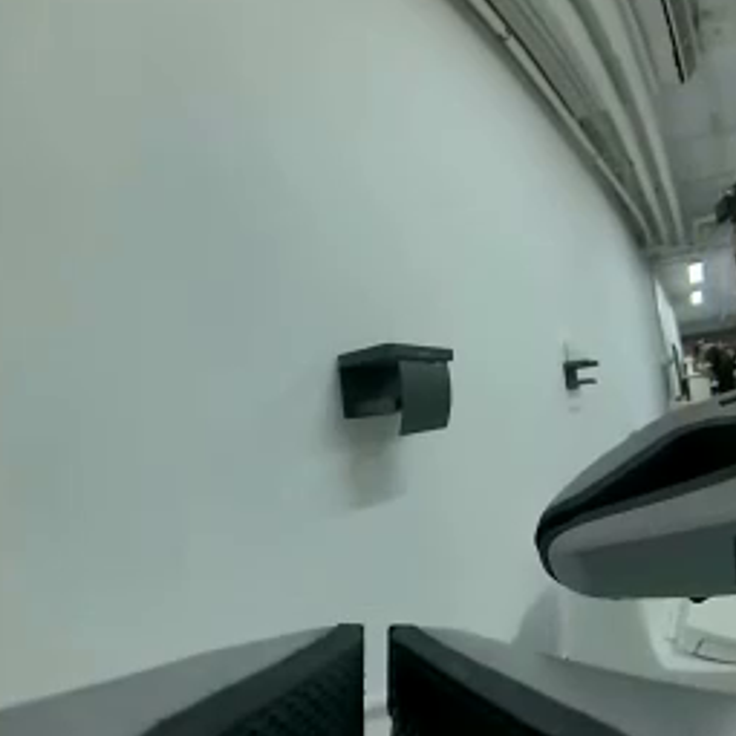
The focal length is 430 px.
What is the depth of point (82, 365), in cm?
39.6
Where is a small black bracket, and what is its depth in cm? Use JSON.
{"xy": [399, 388], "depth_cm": 60.8}
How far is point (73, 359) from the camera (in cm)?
39.1
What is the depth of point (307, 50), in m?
0.680
